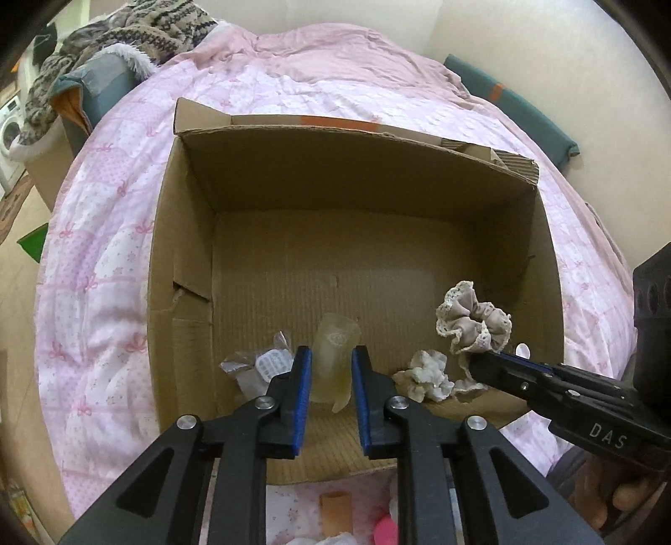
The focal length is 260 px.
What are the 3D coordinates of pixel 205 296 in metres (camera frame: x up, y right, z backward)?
(-0.008, -0.096, -0.179)

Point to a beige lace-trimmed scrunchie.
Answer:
(473, 323)

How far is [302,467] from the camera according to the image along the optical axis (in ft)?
0.352

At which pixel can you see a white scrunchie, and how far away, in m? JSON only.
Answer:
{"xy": [426, 375], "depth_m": 0.178}

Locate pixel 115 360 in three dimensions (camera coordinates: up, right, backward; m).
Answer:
(-0.067, -0.194, -0.163)

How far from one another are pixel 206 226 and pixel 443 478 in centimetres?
20.8

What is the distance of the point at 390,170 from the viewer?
16.8 centimetres

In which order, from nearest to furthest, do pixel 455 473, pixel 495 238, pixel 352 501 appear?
pixel 455 473 → pixel 352 501 → pixel 495 238

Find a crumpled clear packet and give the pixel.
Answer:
[260, 366]

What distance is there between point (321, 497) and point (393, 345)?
0.146m

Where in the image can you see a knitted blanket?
[125, 24]

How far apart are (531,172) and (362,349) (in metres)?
0.231

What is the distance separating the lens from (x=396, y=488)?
0.536 feet

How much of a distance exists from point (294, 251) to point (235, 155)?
100mm

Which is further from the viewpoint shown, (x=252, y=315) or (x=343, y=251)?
(x=343, y=251)

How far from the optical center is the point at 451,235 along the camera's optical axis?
255mm

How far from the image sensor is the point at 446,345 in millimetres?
229

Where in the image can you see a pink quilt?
[104, 234]

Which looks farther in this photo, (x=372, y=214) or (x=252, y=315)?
(x=372, y=214)

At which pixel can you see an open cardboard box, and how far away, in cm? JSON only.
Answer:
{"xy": [185, 260], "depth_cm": 13.9}

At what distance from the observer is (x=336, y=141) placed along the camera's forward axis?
13.6cm

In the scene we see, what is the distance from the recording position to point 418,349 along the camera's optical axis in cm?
22.2

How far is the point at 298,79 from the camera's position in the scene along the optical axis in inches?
24.37
